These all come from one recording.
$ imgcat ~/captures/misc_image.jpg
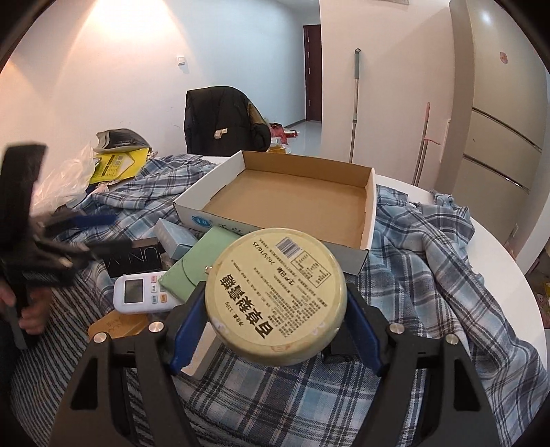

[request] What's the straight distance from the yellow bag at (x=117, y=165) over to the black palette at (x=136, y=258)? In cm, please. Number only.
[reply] 47.5
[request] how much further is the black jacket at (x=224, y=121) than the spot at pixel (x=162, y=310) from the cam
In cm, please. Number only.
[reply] 113.2
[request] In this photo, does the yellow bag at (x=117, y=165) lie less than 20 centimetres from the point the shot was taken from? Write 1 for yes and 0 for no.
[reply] 0
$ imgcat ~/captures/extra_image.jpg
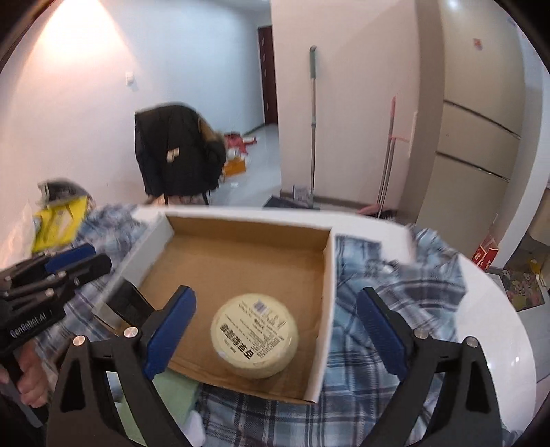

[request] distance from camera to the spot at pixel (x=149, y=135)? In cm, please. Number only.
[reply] 109.9
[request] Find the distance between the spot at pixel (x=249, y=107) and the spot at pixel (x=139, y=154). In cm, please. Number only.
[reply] 274.2
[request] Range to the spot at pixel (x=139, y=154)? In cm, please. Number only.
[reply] 115.3
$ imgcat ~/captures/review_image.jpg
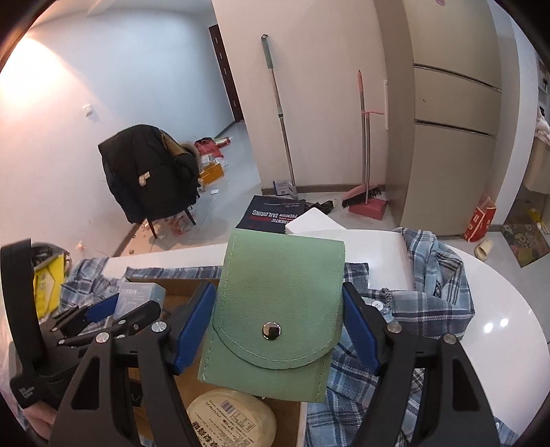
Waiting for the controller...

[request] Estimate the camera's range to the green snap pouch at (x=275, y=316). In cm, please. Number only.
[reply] 10.0
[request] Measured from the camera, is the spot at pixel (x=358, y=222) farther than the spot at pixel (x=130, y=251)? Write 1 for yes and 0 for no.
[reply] 0
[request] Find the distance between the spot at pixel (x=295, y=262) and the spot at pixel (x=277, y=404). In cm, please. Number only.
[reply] 14.3
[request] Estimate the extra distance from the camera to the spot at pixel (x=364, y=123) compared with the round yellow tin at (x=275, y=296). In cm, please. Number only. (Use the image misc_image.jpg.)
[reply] 116.8
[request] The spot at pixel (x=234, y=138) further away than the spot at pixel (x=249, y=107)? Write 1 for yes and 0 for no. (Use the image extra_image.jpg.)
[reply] 0
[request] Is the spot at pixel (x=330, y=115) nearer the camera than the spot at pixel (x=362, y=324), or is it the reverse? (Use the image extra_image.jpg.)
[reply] spot at pixel (x=362, y=324)
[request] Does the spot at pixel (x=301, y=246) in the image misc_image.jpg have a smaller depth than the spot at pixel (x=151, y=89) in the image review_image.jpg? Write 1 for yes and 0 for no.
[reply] 1
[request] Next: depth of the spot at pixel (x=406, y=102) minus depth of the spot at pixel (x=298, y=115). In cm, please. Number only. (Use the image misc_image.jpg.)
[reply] -270.0
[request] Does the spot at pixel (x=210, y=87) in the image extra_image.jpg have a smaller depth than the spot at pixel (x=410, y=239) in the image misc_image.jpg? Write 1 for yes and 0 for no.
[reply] 0
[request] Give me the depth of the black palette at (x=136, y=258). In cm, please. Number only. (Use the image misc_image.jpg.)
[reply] 18.9
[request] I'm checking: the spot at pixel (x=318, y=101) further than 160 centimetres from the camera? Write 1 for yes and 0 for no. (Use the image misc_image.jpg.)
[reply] 1
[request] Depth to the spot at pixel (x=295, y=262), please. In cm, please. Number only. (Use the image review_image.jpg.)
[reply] 11.3
